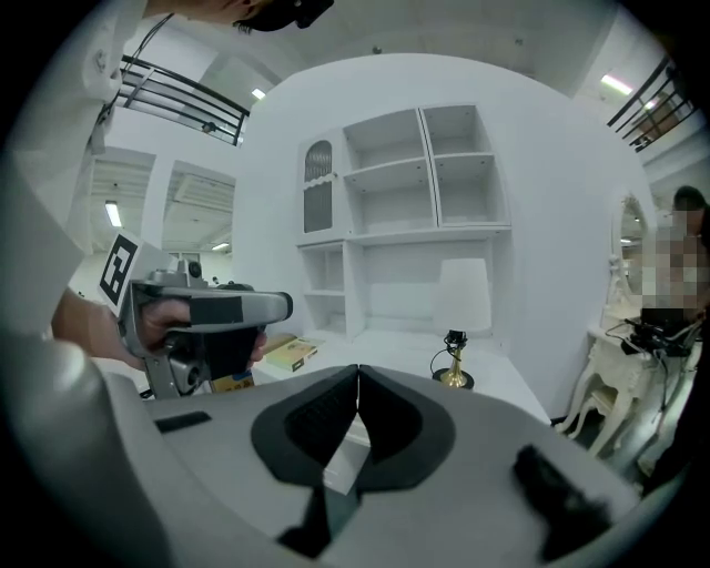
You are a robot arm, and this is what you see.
distance from the lamp seen at (460, 305) to the spot at (392, 253)?
24.1 in
What's the depth to the lamp seen at (460, 305)?
14.4 in
Which is at less depth: the spot at (280, 367) or the spot at (443, 184)?
The spot at (280, 367)
